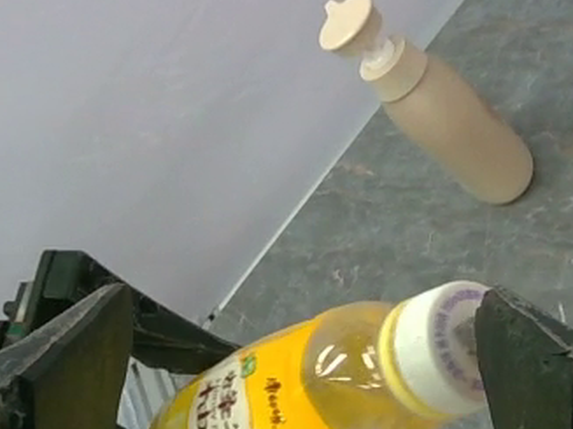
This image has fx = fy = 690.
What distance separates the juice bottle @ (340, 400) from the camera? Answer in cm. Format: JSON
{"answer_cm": 18.6}
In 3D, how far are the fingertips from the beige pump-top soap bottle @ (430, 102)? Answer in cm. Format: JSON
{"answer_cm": 37.4}
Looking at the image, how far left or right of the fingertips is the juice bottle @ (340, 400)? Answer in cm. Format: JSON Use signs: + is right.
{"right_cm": 1.0}
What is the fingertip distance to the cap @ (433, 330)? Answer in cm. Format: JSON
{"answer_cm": 2.9}
